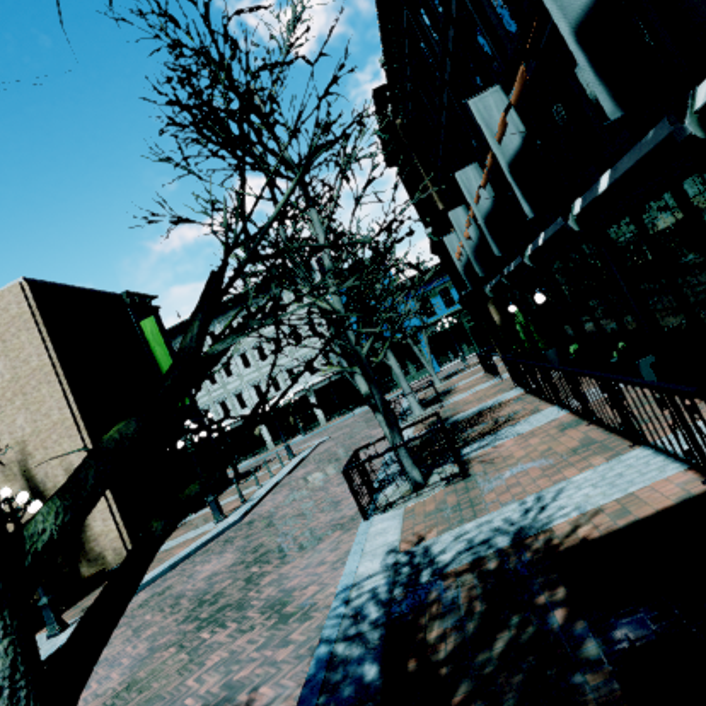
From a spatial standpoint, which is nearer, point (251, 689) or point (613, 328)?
point (251, 689)

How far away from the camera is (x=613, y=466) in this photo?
286 inches

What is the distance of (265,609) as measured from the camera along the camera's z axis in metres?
8.75

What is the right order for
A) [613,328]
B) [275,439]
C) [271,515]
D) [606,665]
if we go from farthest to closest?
[275,439] > [271,515] > [613,328] > [606,665]

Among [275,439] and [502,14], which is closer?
[502,14]

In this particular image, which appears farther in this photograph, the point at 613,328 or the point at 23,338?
the point at 23,338

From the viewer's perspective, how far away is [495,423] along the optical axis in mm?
13609

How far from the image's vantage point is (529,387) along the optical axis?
14.8 metres

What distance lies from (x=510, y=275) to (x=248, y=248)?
751 inches

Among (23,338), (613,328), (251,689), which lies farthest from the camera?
(23,338)

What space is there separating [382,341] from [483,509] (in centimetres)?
1458

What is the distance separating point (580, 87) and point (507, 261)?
12131 mm

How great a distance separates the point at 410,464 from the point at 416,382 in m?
35.3

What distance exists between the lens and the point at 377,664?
532 centimetres

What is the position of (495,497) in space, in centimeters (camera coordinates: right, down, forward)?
(212, 210, 833)

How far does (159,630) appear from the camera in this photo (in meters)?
10.4

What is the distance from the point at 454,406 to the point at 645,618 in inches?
625

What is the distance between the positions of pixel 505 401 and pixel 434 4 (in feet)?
36.7

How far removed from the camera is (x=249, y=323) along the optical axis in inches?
93.7

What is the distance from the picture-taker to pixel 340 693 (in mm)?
5144

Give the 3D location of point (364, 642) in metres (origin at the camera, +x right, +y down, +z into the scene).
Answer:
(0.11, 2.92, 5.86)

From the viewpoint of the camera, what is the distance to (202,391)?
48.2 metres

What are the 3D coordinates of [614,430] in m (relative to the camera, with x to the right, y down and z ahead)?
(3.97, 1.13, 8.41)
